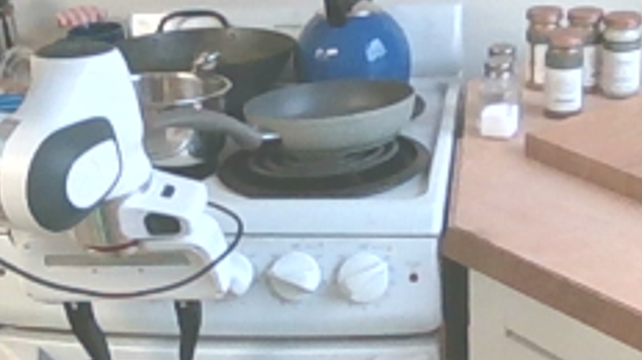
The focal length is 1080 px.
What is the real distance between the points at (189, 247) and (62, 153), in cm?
18.4
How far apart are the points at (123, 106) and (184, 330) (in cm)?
24.3
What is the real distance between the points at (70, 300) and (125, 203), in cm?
15.0
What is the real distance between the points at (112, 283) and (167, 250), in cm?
6.9
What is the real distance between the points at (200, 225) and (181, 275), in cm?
5.5
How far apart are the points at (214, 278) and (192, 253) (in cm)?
3.2
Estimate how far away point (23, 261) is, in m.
1.023
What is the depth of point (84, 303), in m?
1.045
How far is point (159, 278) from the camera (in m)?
1.008
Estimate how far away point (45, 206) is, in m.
0.842
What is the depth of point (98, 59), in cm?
89.7
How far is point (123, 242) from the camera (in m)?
0.983
